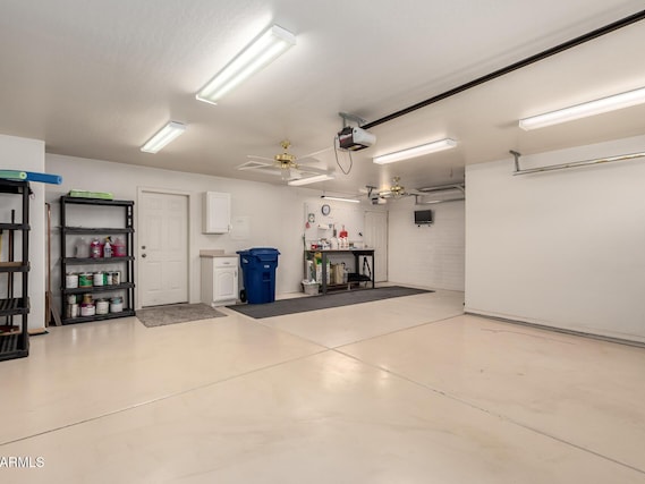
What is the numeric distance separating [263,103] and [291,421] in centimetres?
268

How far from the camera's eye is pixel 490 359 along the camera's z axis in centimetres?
332

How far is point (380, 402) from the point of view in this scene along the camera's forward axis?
2400mm

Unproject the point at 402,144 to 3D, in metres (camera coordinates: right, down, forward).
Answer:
(1.08, -1.30, 4.29)

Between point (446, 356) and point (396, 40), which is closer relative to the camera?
point (396, 40)

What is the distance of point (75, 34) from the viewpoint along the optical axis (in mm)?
2074

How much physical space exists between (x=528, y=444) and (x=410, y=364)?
1.29 meters

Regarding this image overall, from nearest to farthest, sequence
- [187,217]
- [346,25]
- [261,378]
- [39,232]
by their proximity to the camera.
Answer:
1. [346,25]
2. [261,378]
3. [39,232]
4. [187,217]

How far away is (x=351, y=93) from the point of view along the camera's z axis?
2831 millimetres

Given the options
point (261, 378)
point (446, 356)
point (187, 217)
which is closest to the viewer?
point (261, 378)

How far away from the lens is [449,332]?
4321mm

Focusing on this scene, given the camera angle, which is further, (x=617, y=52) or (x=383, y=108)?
(x=383, y=108)

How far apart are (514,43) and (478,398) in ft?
8.38

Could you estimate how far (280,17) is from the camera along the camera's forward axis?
1857 millimetres

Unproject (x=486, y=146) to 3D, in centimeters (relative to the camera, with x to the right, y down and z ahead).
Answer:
(227, -131, 439)

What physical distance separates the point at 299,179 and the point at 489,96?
3846 mm

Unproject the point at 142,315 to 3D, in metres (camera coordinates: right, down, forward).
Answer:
(-2.87, 1.18, 5.15)

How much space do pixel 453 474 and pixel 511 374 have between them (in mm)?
1656

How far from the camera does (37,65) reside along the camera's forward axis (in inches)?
96.2

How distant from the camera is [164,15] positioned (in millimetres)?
1871

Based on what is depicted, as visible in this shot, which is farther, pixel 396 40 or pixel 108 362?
pixel 108 362

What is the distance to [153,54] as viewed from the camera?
7.48ft

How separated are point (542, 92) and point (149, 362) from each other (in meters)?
4.43
